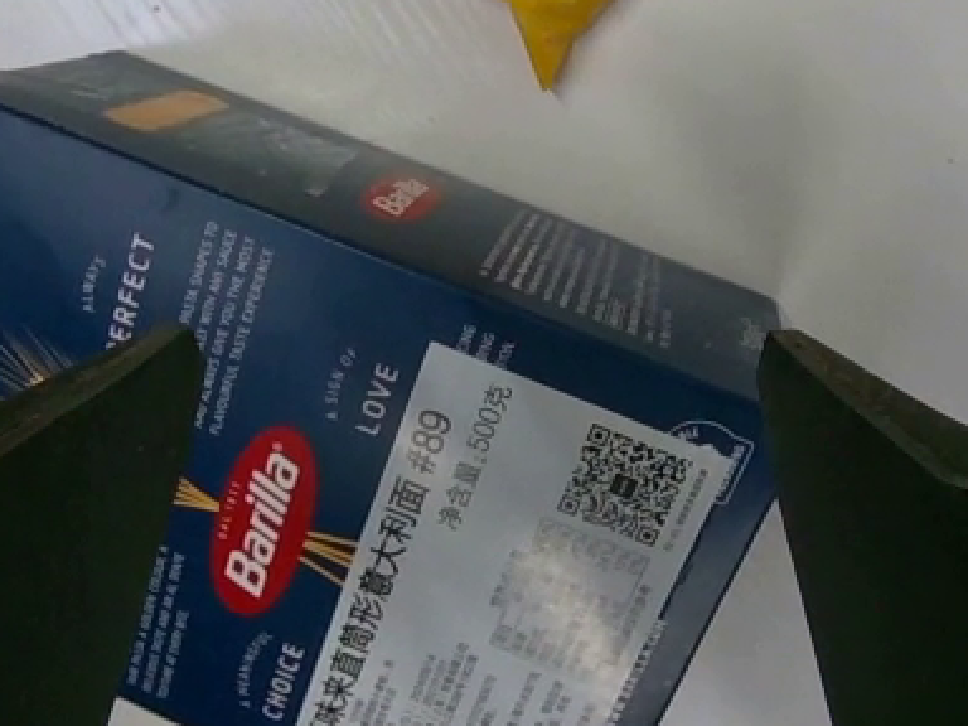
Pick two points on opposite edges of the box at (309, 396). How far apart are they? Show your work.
Actual span ≈ 14.9 cm
Opposite edges: (183, 725), (402, 158)
Span in the image = √((402 − 183)² + (725 − 158)²) = 608 px
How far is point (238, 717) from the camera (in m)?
0.23
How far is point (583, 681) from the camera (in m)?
0.21
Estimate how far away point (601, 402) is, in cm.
19.6
